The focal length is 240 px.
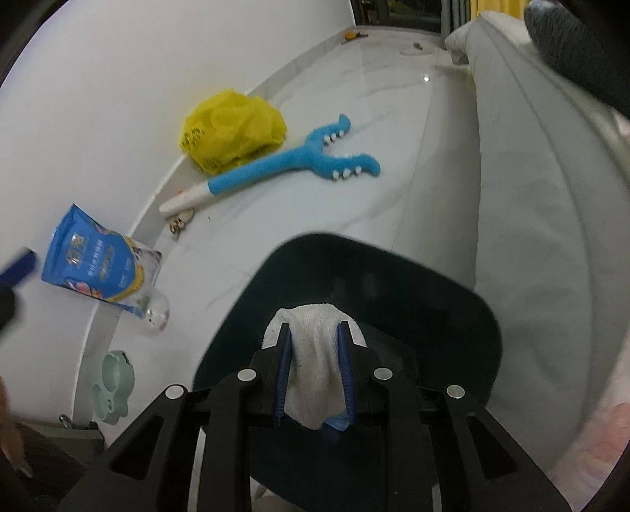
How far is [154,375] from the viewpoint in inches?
19.67

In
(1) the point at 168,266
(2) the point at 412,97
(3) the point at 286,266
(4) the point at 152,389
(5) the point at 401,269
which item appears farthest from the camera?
(2) the point at 412,97

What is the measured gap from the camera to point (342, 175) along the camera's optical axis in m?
0.59

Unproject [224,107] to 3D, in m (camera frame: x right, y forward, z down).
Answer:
(-0.285, 0.608, -0.502)

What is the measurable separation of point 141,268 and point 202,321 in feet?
0.85

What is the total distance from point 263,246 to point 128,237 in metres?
0.46

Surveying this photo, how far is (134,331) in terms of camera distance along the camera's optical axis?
571mm

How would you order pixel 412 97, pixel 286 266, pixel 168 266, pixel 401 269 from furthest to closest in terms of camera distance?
1. pixel 412 97
2. pixel 168 266
3. pixel 286 266
4. pixel 401 269

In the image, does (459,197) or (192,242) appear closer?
(459,197)

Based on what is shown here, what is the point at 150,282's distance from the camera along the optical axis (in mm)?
596

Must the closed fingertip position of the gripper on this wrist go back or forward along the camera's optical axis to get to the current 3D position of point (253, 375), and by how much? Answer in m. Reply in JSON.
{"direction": "back", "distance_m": 0.053}

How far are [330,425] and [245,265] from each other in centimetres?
39.6

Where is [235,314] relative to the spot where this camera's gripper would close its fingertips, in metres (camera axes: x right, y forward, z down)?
(-0.073, 0.080, 0.007)

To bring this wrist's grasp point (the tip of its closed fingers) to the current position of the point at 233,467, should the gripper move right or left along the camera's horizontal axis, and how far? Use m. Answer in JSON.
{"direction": "left", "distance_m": 0.020}

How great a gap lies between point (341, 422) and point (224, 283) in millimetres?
404

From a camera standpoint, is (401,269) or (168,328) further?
(168,328)

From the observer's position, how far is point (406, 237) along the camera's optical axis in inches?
19.56

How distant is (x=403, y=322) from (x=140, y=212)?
0.78m

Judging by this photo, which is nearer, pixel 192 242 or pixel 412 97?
pixel 192 242

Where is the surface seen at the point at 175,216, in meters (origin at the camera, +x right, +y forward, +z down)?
(-0.432, 0.652, -0.152)

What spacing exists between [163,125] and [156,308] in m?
0.57

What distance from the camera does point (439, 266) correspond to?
1.491ft

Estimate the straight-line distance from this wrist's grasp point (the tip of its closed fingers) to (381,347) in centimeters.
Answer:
32.6

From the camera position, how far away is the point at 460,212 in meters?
0.49

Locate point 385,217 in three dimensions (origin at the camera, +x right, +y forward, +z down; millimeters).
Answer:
(162, 529, -111)

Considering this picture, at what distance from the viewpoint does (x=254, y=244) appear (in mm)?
580

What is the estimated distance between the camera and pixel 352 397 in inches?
2.84
